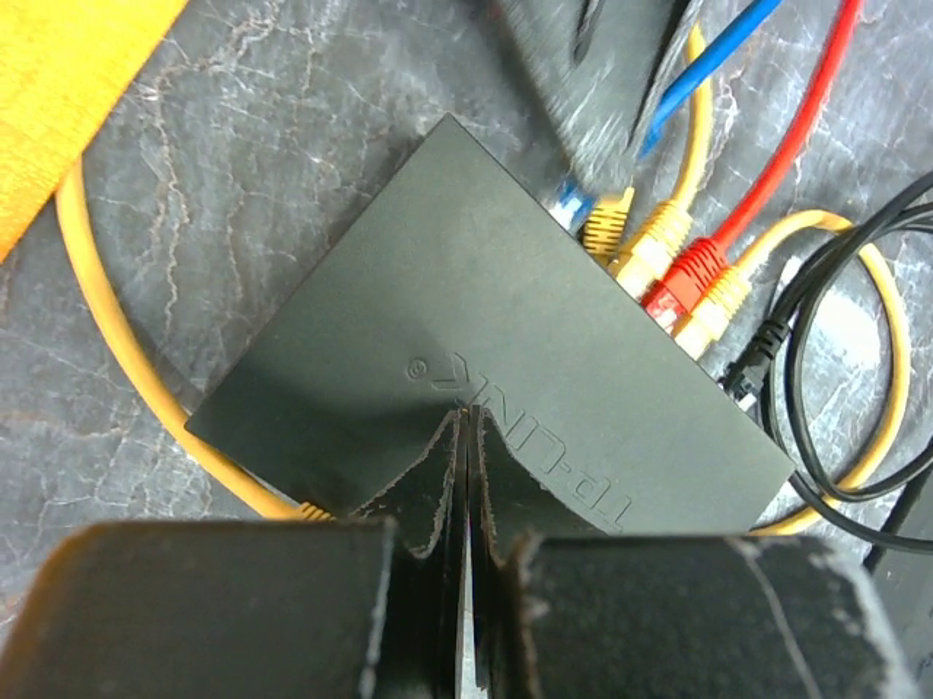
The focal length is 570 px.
Lengthwise, the red plug @ (678, 291) comes in at around 3.2 cm.
The distance separating the yellow plug @ (701, 328) and the red plug @ (678, 291) is roughly 1.5 cm.
